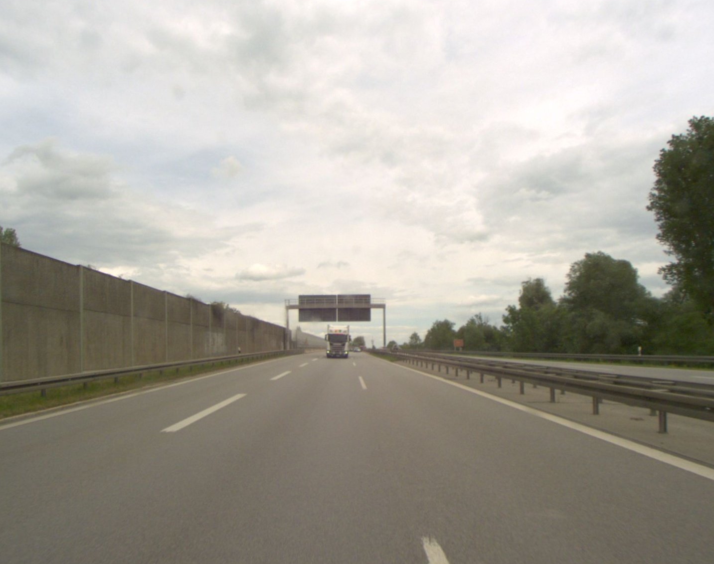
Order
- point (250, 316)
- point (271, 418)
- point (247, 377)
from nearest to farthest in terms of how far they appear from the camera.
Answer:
point (271, 418) → point (247, 377) → point (250, 316)

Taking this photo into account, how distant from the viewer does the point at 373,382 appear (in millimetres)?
18005

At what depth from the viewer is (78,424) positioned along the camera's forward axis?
9.67 metres

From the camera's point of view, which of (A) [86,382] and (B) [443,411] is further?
(A) [86,382]

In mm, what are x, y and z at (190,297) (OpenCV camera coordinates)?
(-10589, 1108, 28826)

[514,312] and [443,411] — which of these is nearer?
[443,411]

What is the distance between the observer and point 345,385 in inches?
680

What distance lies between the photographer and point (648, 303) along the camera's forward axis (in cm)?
6807

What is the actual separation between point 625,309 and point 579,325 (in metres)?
7.10

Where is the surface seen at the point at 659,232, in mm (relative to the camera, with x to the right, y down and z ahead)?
(44417, -6758, 68953)

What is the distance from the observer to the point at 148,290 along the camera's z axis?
22584 mm

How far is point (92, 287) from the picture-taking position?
57.8ft

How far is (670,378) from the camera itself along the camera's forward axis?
742 inches

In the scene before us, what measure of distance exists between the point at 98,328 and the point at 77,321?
1420 millimetres

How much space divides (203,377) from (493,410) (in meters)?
16.2

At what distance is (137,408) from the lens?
11960 mm

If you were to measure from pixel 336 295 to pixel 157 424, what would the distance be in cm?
6289

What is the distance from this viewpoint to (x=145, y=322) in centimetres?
2199

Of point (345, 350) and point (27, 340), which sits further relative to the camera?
point (345, 350)

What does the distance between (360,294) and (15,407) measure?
61.8 metres

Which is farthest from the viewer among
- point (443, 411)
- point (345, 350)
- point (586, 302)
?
point (586, 302)

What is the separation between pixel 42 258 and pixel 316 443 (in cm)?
1265

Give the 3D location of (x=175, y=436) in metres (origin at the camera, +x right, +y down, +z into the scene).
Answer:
(-3.42, 2.91, 8.16)
